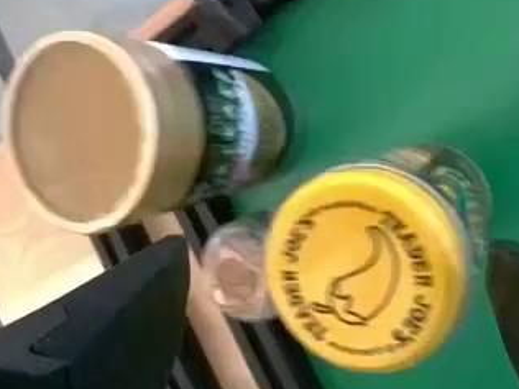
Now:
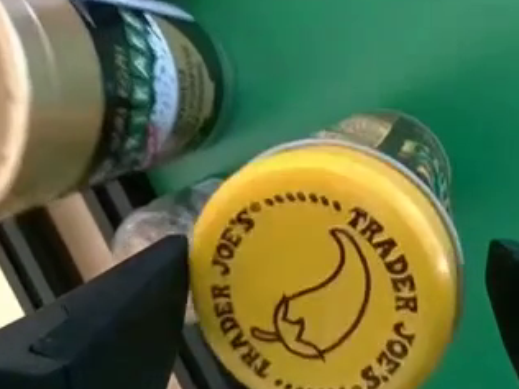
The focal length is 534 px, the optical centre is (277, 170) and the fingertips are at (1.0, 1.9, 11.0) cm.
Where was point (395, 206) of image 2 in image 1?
[415, 209]
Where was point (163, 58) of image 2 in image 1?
[246, 104]
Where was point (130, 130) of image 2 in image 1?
[221, 160]
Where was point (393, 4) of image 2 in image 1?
[438, 53]
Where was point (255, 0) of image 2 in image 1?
[320, 53]
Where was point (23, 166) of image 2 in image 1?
[149, 185]
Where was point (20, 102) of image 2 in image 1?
[149, 139]
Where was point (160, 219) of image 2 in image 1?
[241, 233]
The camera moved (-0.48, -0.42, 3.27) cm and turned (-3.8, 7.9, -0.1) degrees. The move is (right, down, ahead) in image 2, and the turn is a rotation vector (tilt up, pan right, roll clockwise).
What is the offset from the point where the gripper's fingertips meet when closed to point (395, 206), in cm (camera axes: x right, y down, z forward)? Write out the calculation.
Match in image 1: (415, 209)
Lens distortion: small
Without the rotation = (415, 209) rotated by (3.8, -7.9, 0.1) degrees = (338, 173)
Disparity in x = 338 - 395 = -57 px
Pixels from centre = 338 - 277 = 61 px
Depth = (focal length * move right - pixels from centre * move ahead) / disparity = (534 * (-0.48) - 61 * 3.27) / (-57) = (-256.32 - 199.47) / (-57) = -455.79 / (-57) = 8.0 cm
Right of the camera = (x - centre x) * depth / focal length = (395 - 277) * 8.0 / 534 = 1.8 cm
Down from the camera = (y - centre y) * depth / focal length = (206 - 170) * 8.0 / 534 = 0.5 cm
Offset = (right, down, depth) - fingertips = (1.8, 0.5, 8.0) - (1.0, 1.9, 11.0) = (0.8, -1.4, -3.0) cm
If I closed now, would that point be between the fingertips? no
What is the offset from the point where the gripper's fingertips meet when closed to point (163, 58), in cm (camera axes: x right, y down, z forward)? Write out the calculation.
Match in image 1: (246, 104)
Lens distortion: small
Without the rotation = (246, 104) rotated by (3.8, -7.9, 0.1) degrees = (170, 66)
Disparity in y = 66 - 58 = 8 px, too small to triangulate
Estimated depth ~ 13.9 cm
Right of the camera = (x - centre x) * depth / focal length = (163 - 277) * 13.9 / 534 = -3.0 cm
Down from the camera = (y - centre y) * depth / focal length = (58 - 170) * 13.9 / 534 = -2.9 cm
Offset = (right, down, depth) - fingertips = (-3.0, -2.9, 13.9) - (1.0, 1.9, 11.0) = (-4.0, -4.8, 2.9) cm
If I closed now, would that point be between the fingertips? no
